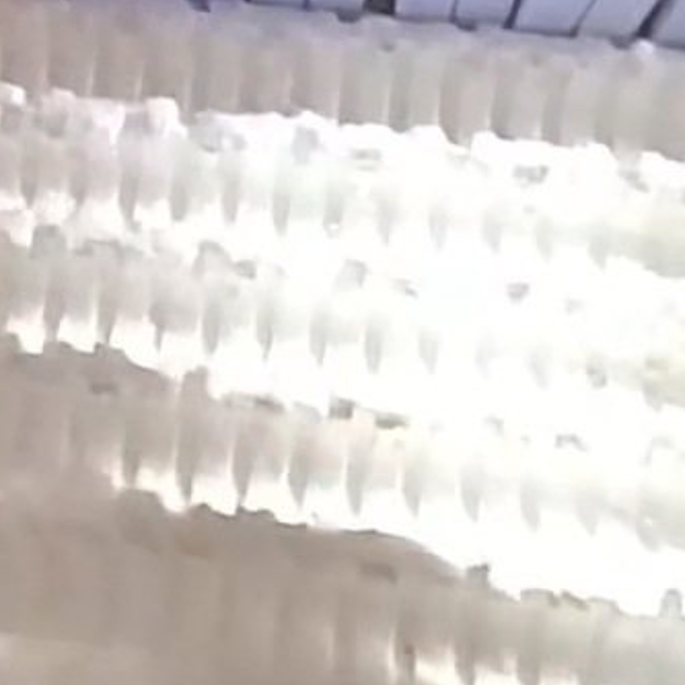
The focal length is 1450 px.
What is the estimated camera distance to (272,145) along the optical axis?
0.921ft

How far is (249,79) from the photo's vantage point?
297 mm

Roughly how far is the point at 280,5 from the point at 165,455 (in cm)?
9.3

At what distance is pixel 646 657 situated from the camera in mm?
263

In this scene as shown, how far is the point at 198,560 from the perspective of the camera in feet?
0.85

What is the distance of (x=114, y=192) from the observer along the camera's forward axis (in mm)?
291

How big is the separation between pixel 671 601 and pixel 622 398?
0.04 metres

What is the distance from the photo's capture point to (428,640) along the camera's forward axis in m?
0.26

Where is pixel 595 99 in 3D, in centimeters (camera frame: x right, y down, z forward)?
(5.0, -4.9, 29.5)

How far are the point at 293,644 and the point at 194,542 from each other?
0.03 m

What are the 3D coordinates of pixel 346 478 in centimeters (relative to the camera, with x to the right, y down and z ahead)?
(0.0, 2.4, 27.2)

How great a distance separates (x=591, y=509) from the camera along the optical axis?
10.72 inches

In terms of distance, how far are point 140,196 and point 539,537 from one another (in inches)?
3.93

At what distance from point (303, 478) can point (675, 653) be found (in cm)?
6.9

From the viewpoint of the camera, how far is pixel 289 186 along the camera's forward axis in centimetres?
28.9

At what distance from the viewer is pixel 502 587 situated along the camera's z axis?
0.25 meters

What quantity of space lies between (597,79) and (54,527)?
0.14 metres

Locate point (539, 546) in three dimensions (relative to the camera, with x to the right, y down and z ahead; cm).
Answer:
(3.4, 3.5, 26.8)
